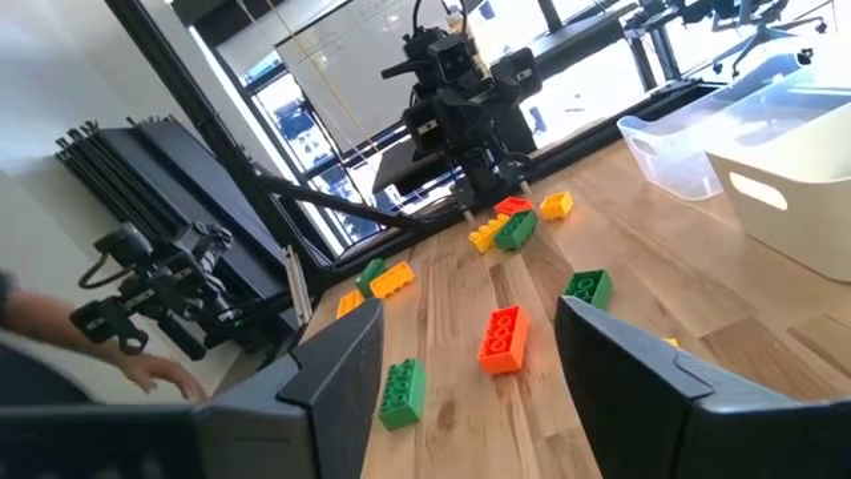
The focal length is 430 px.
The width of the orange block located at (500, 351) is 3.6 centimetres.
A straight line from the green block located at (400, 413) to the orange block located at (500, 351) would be 10.1 centimetres long.
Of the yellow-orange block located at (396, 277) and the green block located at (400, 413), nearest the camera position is the green block.
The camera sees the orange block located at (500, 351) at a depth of 36.4 centimetres.
